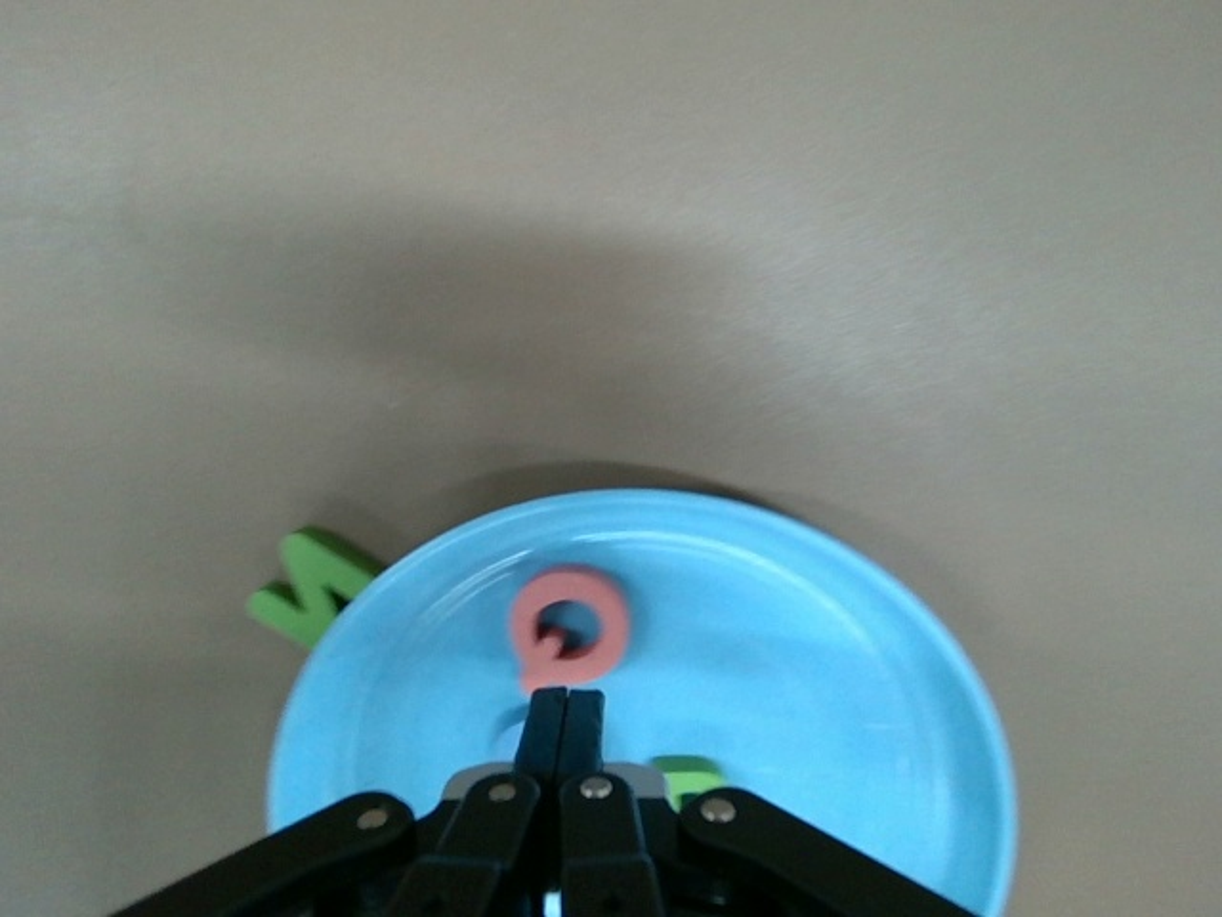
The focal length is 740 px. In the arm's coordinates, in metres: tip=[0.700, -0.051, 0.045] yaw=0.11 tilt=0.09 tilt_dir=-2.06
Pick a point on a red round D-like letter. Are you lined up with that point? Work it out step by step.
Red round D-like letter: at (566, 623)
Where the gripper would land: (581, 651)
Gap right in the picture ≈ -0.004 m
Gap up in the picture ≈ 0.007 m
Picture right, in the arm's axes = (cos(yaw), sin(yaw)) = (cos(0.11), sin(0.11)) = (0.994, 0.110)
Picture up, in the arm's axes = (-sin(yaw), cos(yaw)) = (-0.110, 0.994)
Move = gap right * picture right + gap up * picture up = -0.004 * (0.994, 0.110) + 0.007 * (-0.110, 0.994) = (-0.005, 0.007) m
New position = tip + move = (0.700, -0.051) + (-0.005, 0.007) = (0.695, -0.044) m
Length of the move = sqrt((-0.005)^2 + 0.007^2) = 0.009 m
Lined up (within 0.02 m)? 0.009 < 0.02, so yes
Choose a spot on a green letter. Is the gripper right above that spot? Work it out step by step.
Green letter: at (688, 776)
Where the gripper would land: (581, 651)
Gap right in the picture ≈ 0.029 m
Gap up in the picture ≈ -0.037 m
Picture right, in the arm's axes = (cos(yaw), sin(yaw)) = (cos(0.11), sin(0.11)) = (0.994, 0.110)
Picture up, in the arm's axes = (-sin(yaw), cos(yaw)) = (-0.110, 0.994)
Move = gap right * picture right + gap up * picture up = 0.029 * (0.994, 0.110) + (-0.037) * (-0.110, 0.994) = (0.033, -0.034) m
New position = tip + move = (0.700, -0.051) + (0.033, -0.034) = (0.733, -0.085) m
Length of the move = sqrt(0.033^2 + (-0.034)^2) = 0.047 m
Lined up (within 0.02 m)? 0.047 >= 0.02, so no
